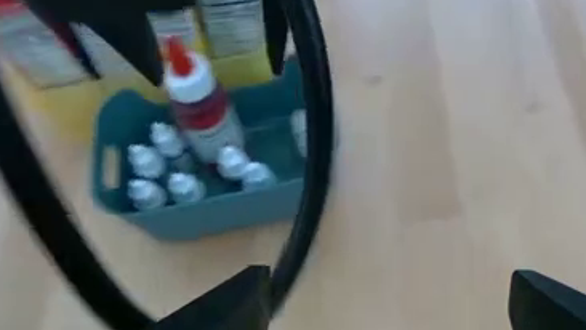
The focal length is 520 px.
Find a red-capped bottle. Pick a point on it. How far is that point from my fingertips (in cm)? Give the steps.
Where the fingertips would meet: at (389, 291), depth ≈ 11.0 cm
Red-capped bottle: at (199, 100), depth ≈ 31.7 cm
Ahead = object depth − fingertip depth = 31.7 − 11.0 = 20.7 cm
Right of the fingertips ≈ -9.7 cm
Down from the fingertips ≈ -8.0 cm
Total distance = √(ahead² + right² + down²) = √(20.7² + (-9.7)² + (-8.0)²) = 24.2 cm
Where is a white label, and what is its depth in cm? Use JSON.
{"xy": [231, 0], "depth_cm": 33.0}
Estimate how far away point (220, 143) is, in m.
0.34
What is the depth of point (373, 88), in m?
0.39
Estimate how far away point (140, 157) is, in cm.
34.1
